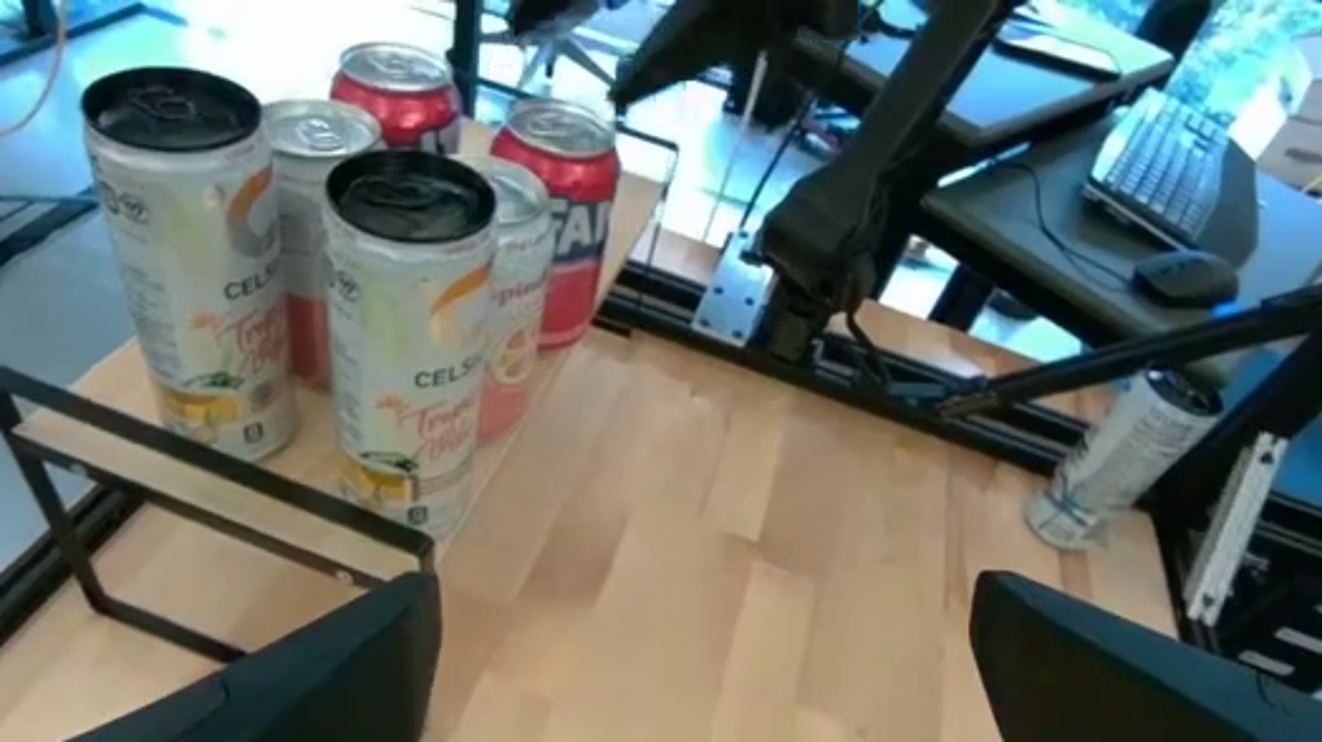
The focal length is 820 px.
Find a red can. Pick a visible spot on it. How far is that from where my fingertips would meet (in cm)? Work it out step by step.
Where the fingertips would meet: pixel (698, 606), depth ≈ 11.0 cm
Red can: pixel (556, 137), depth ≈ 37.8 cm
Forward = object depth - fingertip depth = 37.8 - 11.0 = 26.8 cm
Right of the fingertips ≈ -4.1 cm
Down from the fingertips ≈ -17.0 cm
Distance = √(forward² + right² + down²) = √(26.8² + (-4.1)² + (-17.0)²) = 32.0 cm
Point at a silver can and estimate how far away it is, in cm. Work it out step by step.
Location: (1161, 417)
Opposite edges: (1040, 535), (1191, 383)
Size in the image = √((1191 - 1040)² + (535 - 383)²) = 214 px
Physical size ≈ 15.7 cm
Distance = focal length × physical size / size in the image = 820 × 15.7 / 214 = 60.2 cm
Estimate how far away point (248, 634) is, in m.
0.470
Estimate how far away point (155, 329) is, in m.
0.306
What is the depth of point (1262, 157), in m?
2.716
